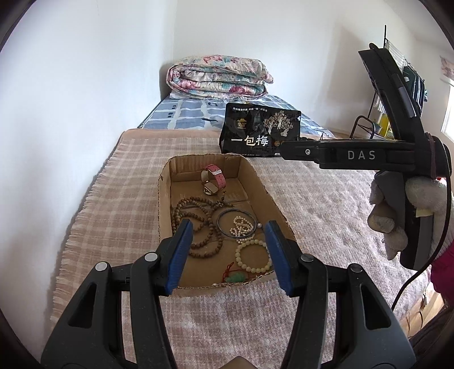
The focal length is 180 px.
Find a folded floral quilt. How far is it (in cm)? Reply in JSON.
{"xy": [218, 77], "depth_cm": 104.4}
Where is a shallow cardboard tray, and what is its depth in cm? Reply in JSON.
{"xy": [162, 198], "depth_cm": 26.9}
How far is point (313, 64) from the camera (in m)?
1.408
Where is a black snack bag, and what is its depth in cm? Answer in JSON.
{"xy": [259, 132], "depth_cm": 47.1}
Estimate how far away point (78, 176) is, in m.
0.286
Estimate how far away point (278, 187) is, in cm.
40.1
